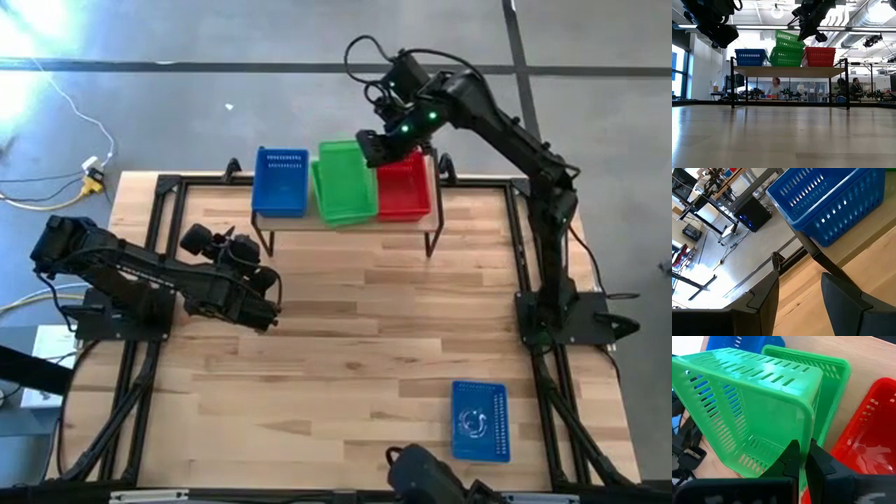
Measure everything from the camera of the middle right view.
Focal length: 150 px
does the gripper need to shift left to line up with the blue basket @ 830,200
(Y/N) Answer: N
Based on the wrist camera, what up or down move of the end effector aligns it with the blue basket @ 830,200, in mm? Number only. Count up as positive. Answer: 54
how far do the fingers have to go forward to get to the blue basket @ 830,200
Report lengths in mm. Number only. Answer: 54
